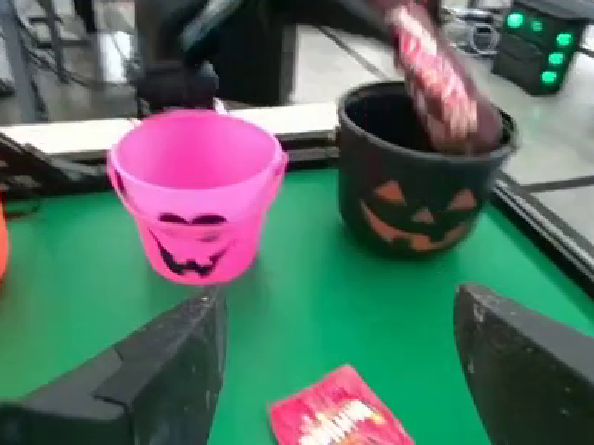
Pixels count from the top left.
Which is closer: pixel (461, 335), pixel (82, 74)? pixel (461, 335)
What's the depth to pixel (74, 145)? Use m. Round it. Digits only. 0.64
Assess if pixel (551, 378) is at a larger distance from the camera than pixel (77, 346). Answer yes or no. no
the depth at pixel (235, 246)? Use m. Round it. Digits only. 0.44
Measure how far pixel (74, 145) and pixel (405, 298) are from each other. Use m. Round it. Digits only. 0.46
